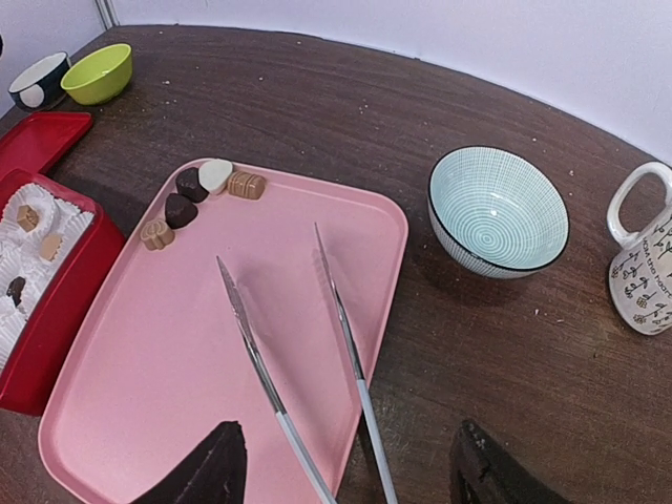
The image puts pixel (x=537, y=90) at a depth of 43 cm.
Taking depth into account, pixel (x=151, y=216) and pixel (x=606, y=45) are 57 cm apart.
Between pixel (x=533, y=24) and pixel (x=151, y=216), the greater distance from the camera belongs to pixel (x=533, y=24).
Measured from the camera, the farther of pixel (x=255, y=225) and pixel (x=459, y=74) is pixel (x=459, y=74).
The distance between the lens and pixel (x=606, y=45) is 32 cm.
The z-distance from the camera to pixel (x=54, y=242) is 26 cm.
